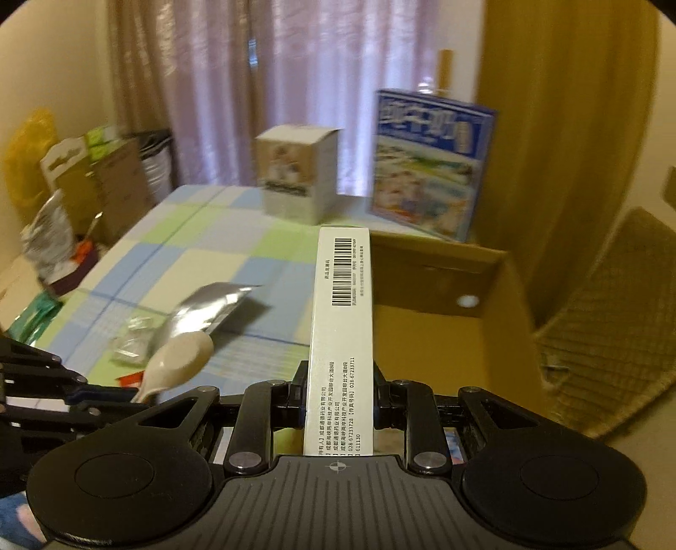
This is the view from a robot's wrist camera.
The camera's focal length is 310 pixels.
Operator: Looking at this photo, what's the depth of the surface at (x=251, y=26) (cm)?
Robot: 103 cm
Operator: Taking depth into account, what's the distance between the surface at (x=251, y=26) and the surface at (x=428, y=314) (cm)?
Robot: 148 cm
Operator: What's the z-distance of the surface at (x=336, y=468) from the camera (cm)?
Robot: 6 cm
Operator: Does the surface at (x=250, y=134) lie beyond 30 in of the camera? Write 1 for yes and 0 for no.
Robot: 1
